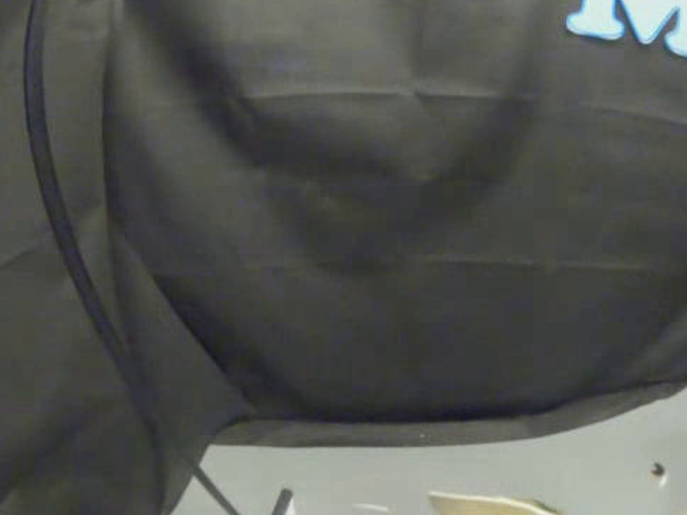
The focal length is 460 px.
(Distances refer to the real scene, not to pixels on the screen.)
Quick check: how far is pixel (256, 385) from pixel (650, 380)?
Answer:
112.7 centimeters
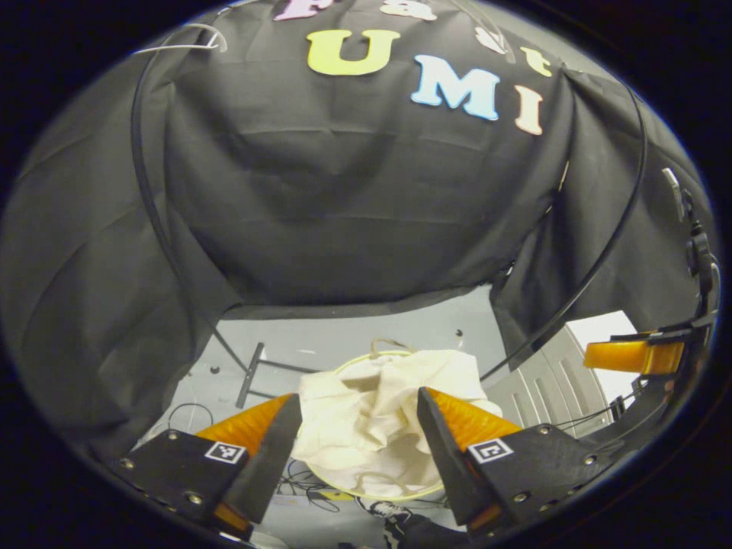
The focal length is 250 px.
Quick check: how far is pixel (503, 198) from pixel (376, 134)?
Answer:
69.9 centimeters
